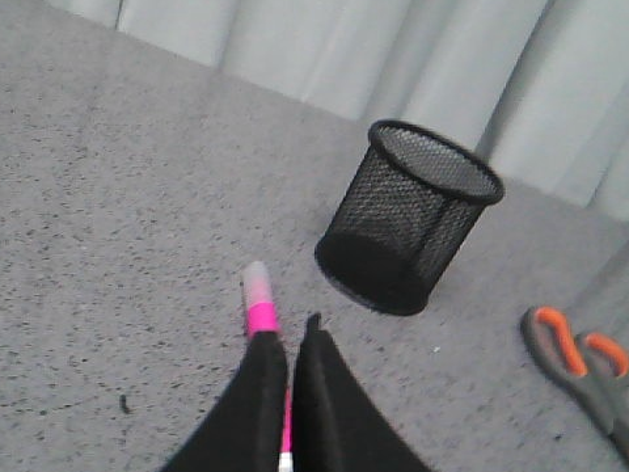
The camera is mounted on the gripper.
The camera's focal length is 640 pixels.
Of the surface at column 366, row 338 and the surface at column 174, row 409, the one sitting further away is the surface at column 366, row 338.
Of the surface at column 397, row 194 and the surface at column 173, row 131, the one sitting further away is the surface at column 173, row 131.
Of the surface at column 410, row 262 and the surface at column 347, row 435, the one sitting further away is the surface at column 410, row 262.
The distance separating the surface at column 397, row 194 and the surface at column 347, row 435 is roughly 29 centimeters.
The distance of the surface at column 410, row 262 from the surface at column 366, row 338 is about 5 centimeters.
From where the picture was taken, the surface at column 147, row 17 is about 61 centimeters away.
